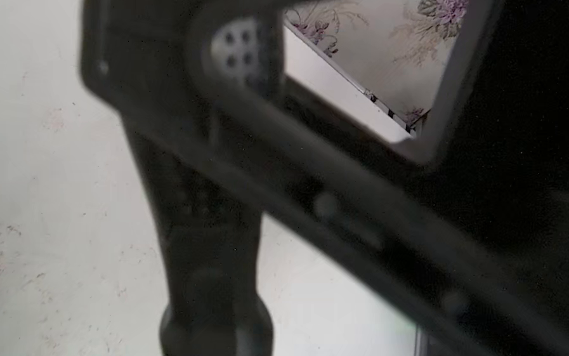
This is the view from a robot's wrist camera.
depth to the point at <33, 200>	23 cm
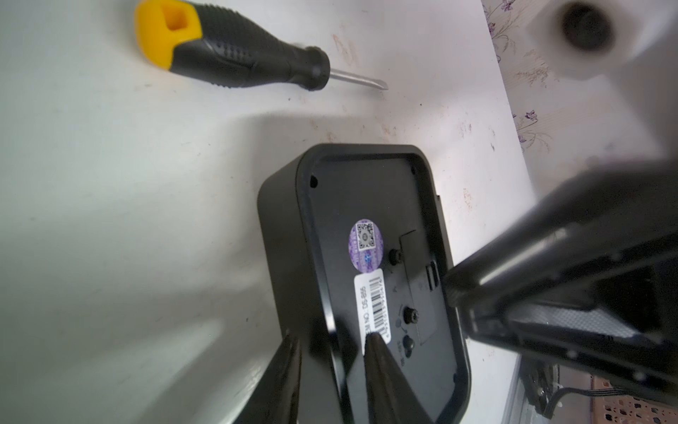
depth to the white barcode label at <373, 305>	11 cm
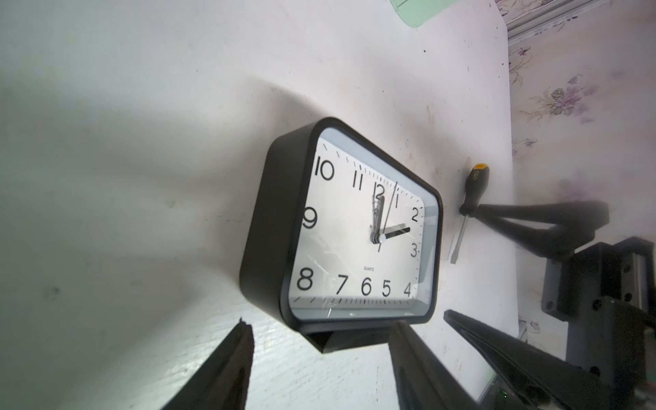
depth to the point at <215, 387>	6 cm
